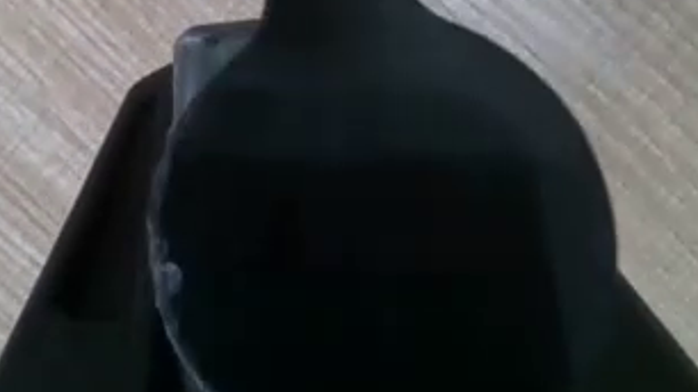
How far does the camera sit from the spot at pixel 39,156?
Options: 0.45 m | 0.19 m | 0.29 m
0.19 m
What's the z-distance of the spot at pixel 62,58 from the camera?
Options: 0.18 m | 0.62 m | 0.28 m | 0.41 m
0.18 m
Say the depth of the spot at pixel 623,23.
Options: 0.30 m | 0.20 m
0.20 m
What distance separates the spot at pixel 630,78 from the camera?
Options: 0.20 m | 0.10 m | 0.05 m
0.20 m
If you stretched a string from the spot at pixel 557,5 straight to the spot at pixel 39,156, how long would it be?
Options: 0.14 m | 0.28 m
0.14 m
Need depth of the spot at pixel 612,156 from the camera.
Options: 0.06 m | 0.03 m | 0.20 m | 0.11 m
0.20 m
